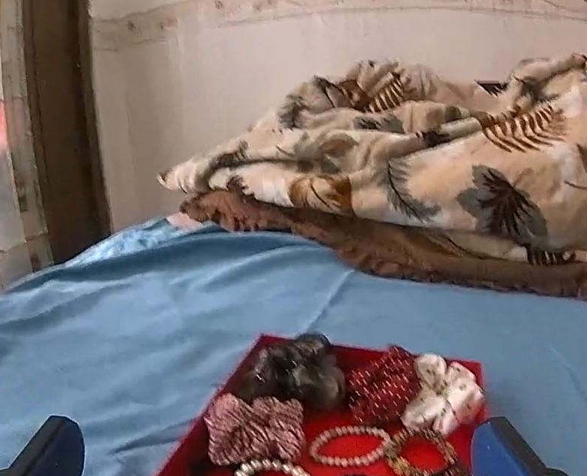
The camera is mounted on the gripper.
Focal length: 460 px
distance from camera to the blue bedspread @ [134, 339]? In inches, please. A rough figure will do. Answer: Approx. 21 in.
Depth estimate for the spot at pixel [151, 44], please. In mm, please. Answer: Approx. 1189 mm.
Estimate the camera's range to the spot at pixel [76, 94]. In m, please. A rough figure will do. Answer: Approx. 1.15 m.
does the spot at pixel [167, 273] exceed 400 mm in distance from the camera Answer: Yes.
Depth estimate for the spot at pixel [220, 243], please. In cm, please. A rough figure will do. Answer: Approx. 78 cm.
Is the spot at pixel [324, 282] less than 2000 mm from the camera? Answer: Yes.
